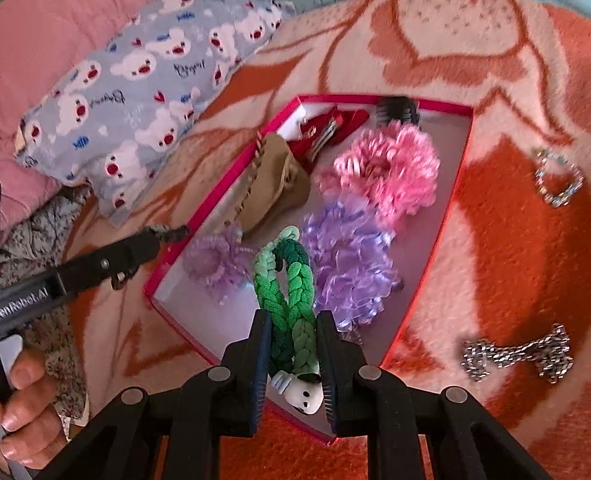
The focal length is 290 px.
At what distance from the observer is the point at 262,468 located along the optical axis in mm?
145

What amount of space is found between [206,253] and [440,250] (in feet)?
0.595

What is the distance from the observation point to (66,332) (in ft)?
1.676

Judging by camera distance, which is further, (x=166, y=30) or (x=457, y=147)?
(x=166, y=30)

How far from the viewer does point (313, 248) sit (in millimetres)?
173

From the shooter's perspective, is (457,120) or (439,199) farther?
(457,120)

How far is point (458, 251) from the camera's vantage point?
0.184 meters

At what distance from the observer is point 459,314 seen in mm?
164

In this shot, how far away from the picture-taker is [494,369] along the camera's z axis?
0.136 metres

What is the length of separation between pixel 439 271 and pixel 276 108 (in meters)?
0.311

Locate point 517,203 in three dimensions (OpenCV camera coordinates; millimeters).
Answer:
(180, -30, 183)

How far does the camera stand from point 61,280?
98 millimetres

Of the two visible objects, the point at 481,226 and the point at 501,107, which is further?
the point at 501,107

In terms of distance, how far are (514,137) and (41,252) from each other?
2.758 ft

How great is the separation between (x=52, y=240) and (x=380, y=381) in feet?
2.374

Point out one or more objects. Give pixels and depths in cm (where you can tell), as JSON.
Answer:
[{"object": "box", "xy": [419, 238], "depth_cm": 19.1}, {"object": "silver chain", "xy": [519, 353]}, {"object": "crystal bracelet", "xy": [559, 177]}, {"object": "green braided hair tie", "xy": [289, 292]}]

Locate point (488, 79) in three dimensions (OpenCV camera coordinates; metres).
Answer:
(0.227, -0.189, 0.245)

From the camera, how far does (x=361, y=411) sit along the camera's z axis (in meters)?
0.069
